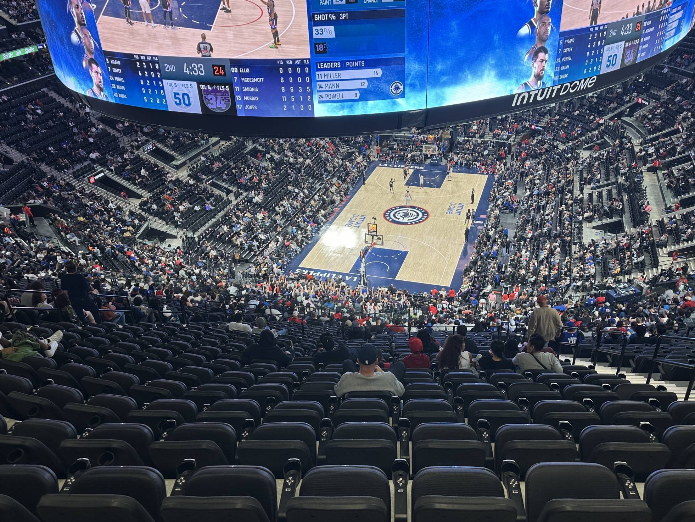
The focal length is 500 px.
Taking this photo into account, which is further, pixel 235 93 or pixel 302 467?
pixel 235 93

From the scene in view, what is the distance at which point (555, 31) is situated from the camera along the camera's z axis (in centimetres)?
1385

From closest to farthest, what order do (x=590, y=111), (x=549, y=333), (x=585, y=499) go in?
(x=585, y=499)
(x=549, y=333)
(x=590, y=111)

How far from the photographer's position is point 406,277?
28.9m

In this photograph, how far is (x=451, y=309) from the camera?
23.4 metres

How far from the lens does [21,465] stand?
3.49 m

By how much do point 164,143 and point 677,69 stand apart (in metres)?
39.9

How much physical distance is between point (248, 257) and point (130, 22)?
17.2 metres

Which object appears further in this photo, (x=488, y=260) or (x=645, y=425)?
(x=488, y=260)

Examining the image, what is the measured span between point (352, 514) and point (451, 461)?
4.60 ft

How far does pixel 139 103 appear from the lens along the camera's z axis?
47.3 feet

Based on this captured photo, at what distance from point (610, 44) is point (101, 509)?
55.8 ft

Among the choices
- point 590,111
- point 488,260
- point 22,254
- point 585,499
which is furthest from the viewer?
point 590,111

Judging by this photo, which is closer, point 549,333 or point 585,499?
point 585,499

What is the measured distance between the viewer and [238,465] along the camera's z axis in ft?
12.3

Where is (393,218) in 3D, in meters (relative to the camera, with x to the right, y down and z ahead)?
(3.25, -2.95, 35.19)

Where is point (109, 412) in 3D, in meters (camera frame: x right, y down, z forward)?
(-2.39, 1.52, 5.13)

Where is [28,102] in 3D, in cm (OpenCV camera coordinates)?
(-2091, -1035, 3408)

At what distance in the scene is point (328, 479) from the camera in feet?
10.6

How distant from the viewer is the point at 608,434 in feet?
13.9

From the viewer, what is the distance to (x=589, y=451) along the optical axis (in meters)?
4.20

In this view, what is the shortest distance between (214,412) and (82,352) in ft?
14.7

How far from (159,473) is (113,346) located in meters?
6.83
